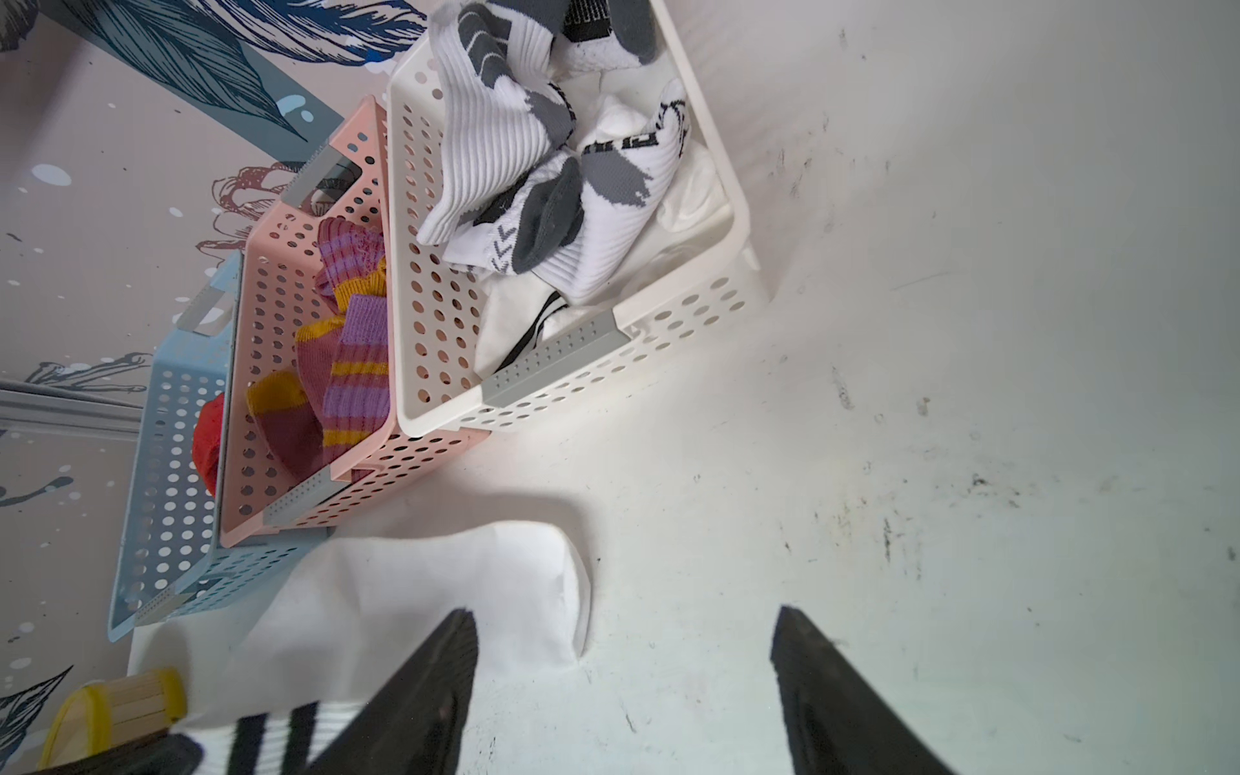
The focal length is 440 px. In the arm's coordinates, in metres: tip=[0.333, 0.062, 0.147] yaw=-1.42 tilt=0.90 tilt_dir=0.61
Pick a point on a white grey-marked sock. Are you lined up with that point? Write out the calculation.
White grey-marked sock: at (626, 168)
Going straight down, the gripper lands at: (765, 579)
Error right in the picture ≈ -0.036 m
Error up in the picture ≈ 0.184 m
Picture right, in the arm's axes = (cos(yaw), sin(yaw)) = (cos(-1.42), sin(-1.42)) = (0.150, -0.989)
Picture up, in the arm's axes = (-sin(yaw), cos(yaw)) = (0.989, 0.150)
Move = error right · picture right + error up · picture up = -0.036 · (0.150, -0.989) + 0.184 · (0.989, 0.150) = (0.177, 0.063) m
Target = tip + move = (0.333, 0.062) + (0.177, 0.063) = (0.510, 0.125) m
Distance to move = √(0.177² + 0.063²) = 0.188 m
Lined up (within 0.02 m)? 0.188 ≥ 0.02, so no
